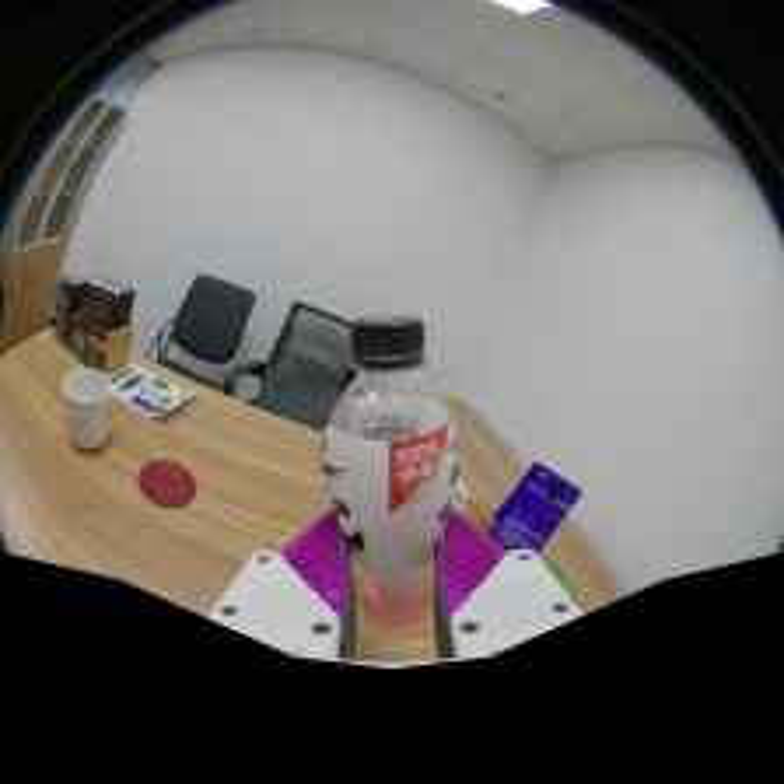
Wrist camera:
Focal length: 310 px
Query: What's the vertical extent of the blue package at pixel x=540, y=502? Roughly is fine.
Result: It's 18 cm tall.
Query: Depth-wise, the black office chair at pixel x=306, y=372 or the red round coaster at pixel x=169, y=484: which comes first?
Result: The closer one is the red round coaster.
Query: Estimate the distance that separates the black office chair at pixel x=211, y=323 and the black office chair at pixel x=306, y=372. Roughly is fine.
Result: About 60 cm, straight-line.
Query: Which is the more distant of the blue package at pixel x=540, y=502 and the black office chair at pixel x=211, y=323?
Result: the black office chair
